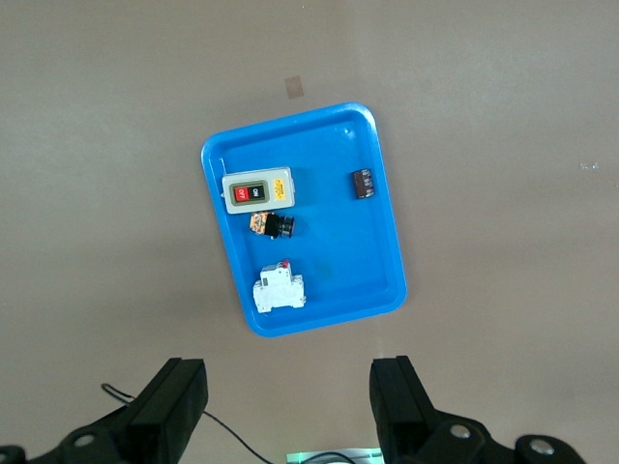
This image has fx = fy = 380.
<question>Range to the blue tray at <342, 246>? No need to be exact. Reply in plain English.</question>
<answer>That's 0.61 metres.</answer>
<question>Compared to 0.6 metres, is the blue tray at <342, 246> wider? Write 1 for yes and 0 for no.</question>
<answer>0</answer>
